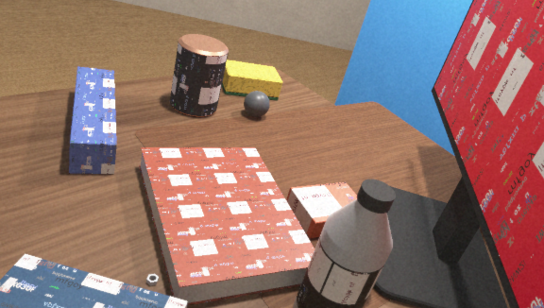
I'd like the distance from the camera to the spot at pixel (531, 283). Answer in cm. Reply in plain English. The spot at pixel (531, 283) sits about 35 centimeters away.
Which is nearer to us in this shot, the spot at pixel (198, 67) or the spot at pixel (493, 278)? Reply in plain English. The spot at pixel (493, 278), I think.
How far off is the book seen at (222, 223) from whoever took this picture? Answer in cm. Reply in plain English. Approximately 50 centimeters.
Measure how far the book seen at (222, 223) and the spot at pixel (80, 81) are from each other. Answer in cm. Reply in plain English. Roughly 31 centimeters.
